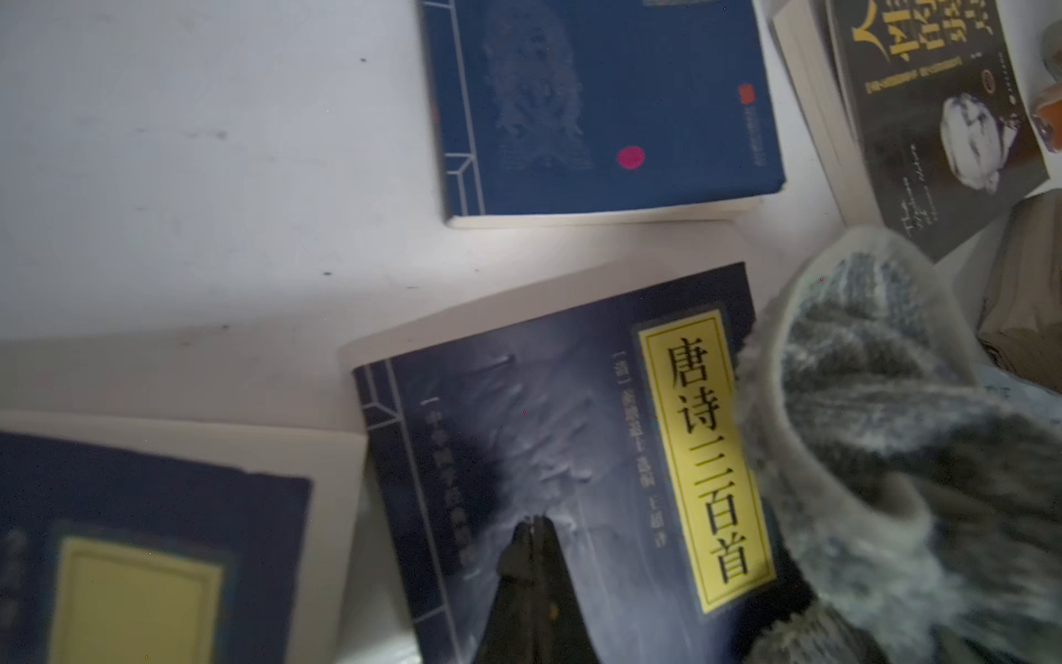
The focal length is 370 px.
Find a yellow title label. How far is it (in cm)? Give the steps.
Location: (703, 460)
Edge pixels: (678, 319), (741, 595)
Span in pixels = sqrt((741 - 678)^2 + (595 - 319)^2) = 283 px
Physical span: about 8.8 cm
Distance = focal length * physical span / span in pixels = 370 * 8.8 / 283 = 11.5 cm
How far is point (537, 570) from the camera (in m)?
0.076
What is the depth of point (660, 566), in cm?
11.7
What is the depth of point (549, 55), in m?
0.132
